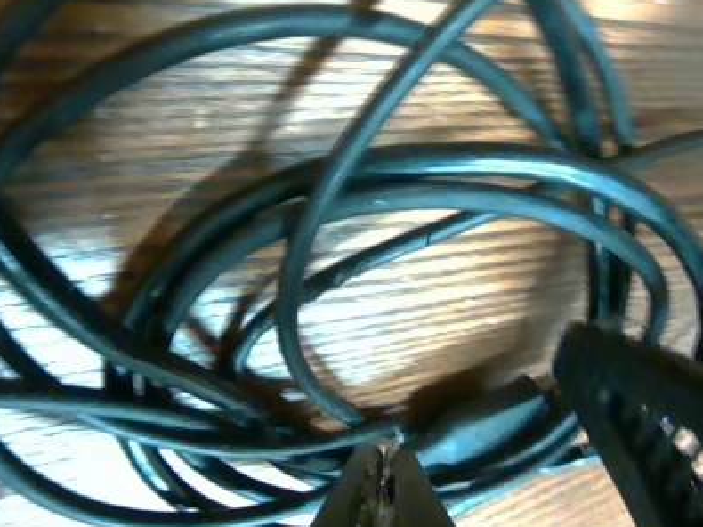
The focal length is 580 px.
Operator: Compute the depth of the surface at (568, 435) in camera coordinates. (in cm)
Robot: 14.1cm.
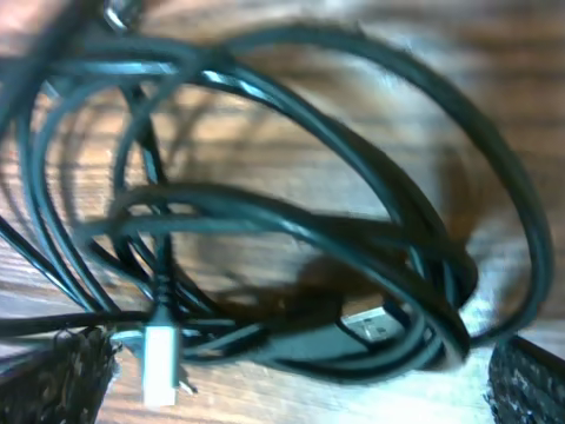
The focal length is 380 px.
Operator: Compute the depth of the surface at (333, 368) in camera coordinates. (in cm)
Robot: 11.8cm.
